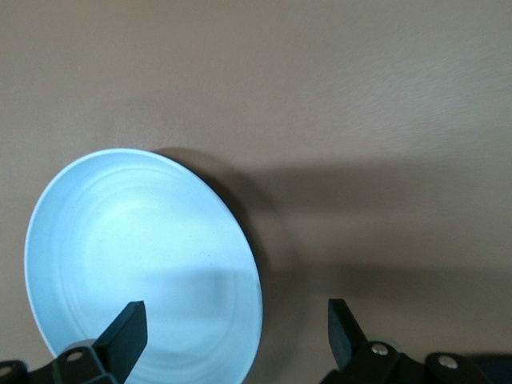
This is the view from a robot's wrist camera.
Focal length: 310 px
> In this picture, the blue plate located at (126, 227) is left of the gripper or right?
Should be left.
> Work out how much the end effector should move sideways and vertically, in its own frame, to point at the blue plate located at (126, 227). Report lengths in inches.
It's 3.5 inches to the left and 1.0 inches up.
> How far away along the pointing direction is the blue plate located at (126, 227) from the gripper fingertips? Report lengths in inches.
Close to 3.1 inches.
